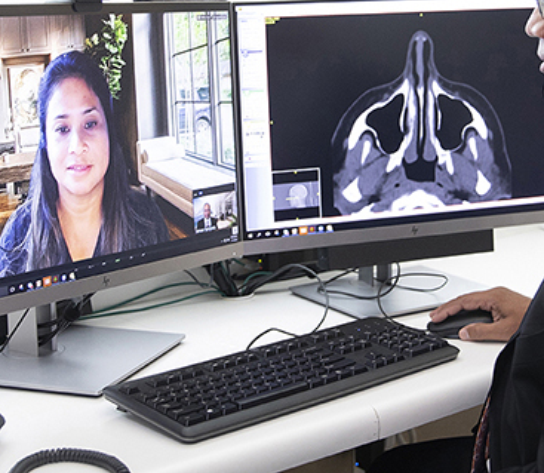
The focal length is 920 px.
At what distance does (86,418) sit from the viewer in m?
1.30

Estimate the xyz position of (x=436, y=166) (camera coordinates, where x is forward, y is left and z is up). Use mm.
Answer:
(1778, -319, 135)

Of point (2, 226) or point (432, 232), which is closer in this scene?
point (2, 226)

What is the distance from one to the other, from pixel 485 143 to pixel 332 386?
694 millimetres

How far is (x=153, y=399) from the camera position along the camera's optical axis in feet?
4.20

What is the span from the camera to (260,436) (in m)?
1.22

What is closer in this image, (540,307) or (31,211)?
(540,307)

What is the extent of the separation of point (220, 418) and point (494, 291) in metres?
0.63

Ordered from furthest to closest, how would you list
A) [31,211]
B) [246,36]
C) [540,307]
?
[246,36] > [31,211] > [540,307]

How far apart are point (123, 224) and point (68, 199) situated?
112 millimetres

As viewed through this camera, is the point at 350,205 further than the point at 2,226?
Yes

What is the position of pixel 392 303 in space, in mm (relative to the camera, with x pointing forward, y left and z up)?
(1773, -232, -129)

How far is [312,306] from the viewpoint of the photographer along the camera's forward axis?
181cm

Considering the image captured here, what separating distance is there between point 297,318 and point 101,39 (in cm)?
62

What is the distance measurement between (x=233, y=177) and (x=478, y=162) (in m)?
0.49

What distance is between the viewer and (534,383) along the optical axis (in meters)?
1.15

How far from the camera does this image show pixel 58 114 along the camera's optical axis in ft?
4.64

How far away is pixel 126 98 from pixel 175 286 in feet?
1.77

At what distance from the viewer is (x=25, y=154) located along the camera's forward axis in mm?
1375

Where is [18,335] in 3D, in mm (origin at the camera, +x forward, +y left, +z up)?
(1523, 411, -162)

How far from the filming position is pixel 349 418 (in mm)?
1281

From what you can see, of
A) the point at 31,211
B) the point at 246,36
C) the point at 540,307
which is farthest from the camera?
the point at 246,36

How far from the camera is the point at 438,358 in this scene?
1450mm
